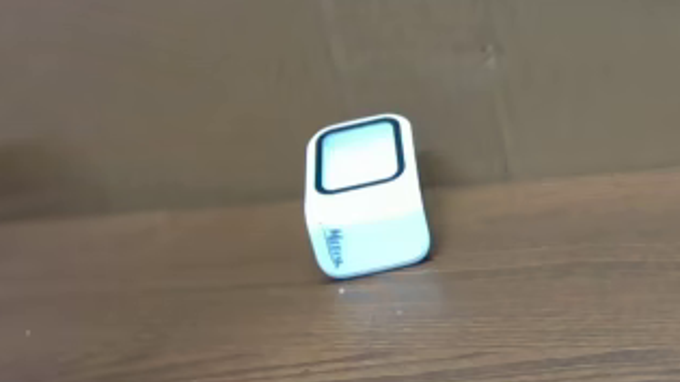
> What's the distance to the spot at column 344, row 111 from the camera position? No need to be exact. Tell me briefly.
685 millimetres or so.
> What's the distance to the spot at column 78, row 324 from the camera position? No need to be exact. Tell me briefly.
613 millimetres or so.
> What's the distance to the spot at column 162, row 333 from the camera position? No need to be exact. Tell me briefly.
555 millimetres or so.
> What's the distance to the spot at column 637, row 324 from the camera position? No need to be exact. Tell me briefly.
391 millimetres or so.
> What's the distance to the spot at column 335, row 365 from the camera position? No need to be exact. Tell me briefly.
447 millimetres or so.
> What's the distance to the spot at column 614, row 316 from the camera position? No need to be exact. Tell me briefly.
405 millimetres or so.
> What depth does the camera see the spot at column 178, row 175 at? No need to be exact. Answer in a sentence.
I'd say 813 millimetres.
